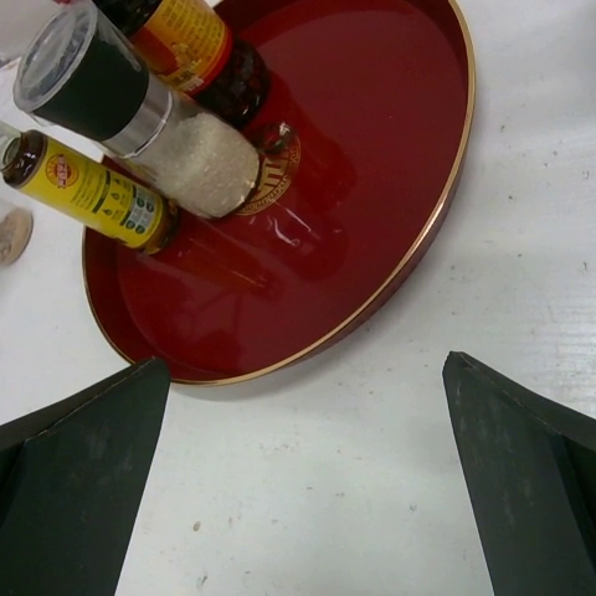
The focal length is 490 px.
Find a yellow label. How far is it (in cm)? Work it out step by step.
Pixel: (75, 185)
Opposite edges: (38, 165), (157, 228)
Apparent size = √((157 − 38)² + (228 − 165)²) = 135 px
True size ≈ 8.2 cm
Distance = focal length × true size ÷ apparent size = 490 × 8.2 ÷ 135 = 29.8 cm
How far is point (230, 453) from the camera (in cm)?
27.6
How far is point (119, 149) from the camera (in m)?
0.27
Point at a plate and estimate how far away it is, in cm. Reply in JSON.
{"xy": [257, 288], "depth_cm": 29.6}
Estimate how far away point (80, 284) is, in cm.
40.5
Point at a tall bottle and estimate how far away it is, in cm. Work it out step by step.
Pixel: (36, 164)
Opposite edges: (32, 196), (59, 143)
Apparent size = √((59 − 32)² + (196 − 143)²) = 59 px
True size ≈ 3.5 cm
Distance = focal length × true size ÷ apparent size = 490 × 3.5 ÷ 59 = 29.1 cm
